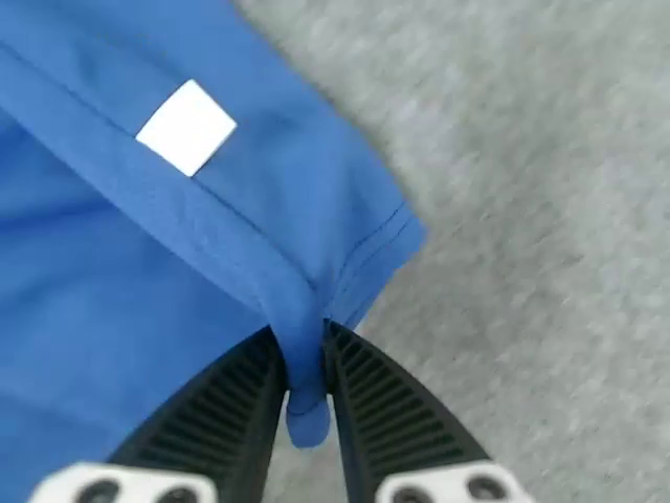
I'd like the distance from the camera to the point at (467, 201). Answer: 21.6 centimetres
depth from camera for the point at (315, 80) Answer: 18.7 centimetres
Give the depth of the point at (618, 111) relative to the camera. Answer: 23.3 centimetres
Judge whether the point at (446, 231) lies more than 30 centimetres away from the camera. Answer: no
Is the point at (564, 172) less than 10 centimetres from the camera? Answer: no
